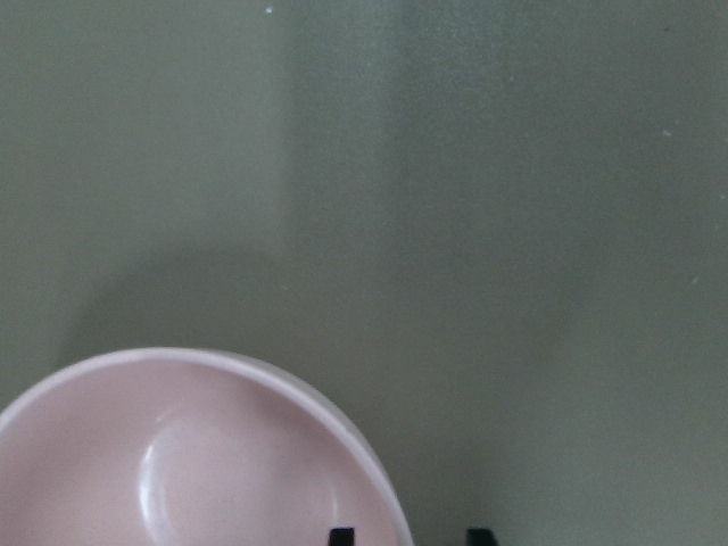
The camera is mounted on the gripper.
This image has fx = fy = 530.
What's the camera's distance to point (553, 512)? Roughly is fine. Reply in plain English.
Around 19 cm.
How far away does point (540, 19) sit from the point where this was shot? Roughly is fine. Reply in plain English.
Close to 18 cm.
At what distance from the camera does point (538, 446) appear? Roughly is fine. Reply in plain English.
Approximately 19 cm.
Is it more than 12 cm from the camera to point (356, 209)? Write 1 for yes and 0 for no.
1
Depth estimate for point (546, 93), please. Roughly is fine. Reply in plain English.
The camera is 18 cm from point (546, 93).
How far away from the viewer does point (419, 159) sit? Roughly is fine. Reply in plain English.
Somewhere near 18 cm.
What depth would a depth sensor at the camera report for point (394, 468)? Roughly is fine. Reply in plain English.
The depth is 19 cm.
